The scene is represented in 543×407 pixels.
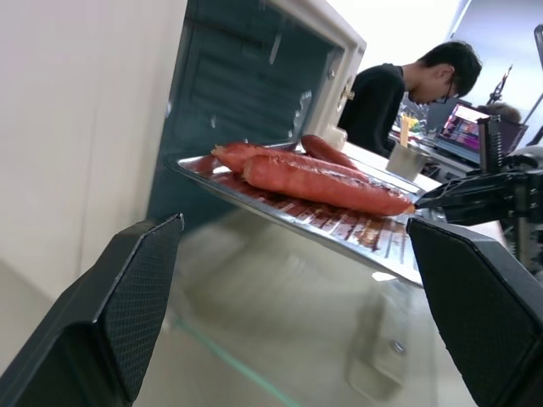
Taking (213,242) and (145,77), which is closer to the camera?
(145,77)

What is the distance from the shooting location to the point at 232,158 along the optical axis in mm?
208

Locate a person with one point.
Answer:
(399, 94)

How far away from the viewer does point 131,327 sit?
0.217ft

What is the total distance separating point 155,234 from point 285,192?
12.8 centimetres

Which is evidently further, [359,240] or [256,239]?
[256,239]

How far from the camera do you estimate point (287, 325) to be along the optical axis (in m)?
0.22

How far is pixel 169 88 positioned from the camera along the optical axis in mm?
119

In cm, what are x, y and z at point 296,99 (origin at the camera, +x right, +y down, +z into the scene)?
(2.8, -11.8, 37.2)

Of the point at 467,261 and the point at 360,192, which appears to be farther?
the point at 360,192

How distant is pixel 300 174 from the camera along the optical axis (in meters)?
0.20

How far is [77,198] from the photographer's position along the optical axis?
0.14m

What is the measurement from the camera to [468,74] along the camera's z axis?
107.6 centimetres

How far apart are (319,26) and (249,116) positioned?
12.0cm

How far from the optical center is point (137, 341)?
0.07m

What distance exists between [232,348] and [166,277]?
12.4 centimetres

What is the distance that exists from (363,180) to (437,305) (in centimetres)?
15.1

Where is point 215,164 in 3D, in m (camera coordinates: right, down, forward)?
(-0.037, -0.027, 0.222)
